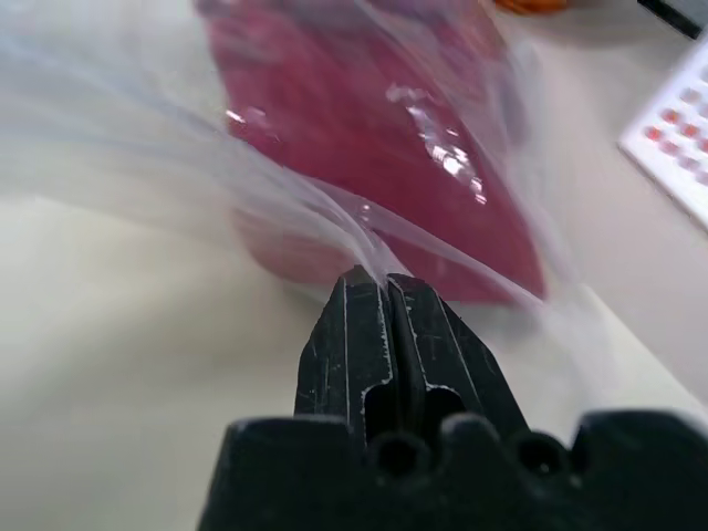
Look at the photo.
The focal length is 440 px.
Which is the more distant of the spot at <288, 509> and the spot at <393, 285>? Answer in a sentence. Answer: The spot at <393, 285> is further away.
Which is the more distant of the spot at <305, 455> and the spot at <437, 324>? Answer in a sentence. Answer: The spot at <437, 324> is further away.
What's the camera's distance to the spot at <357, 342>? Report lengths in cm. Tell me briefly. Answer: 6.9 cm or so.
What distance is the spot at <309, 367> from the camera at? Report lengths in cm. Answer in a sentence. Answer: The camera is 7.1 cm from the spot at <309, 367>.
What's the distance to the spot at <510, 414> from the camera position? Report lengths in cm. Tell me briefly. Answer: 6.1 cm.
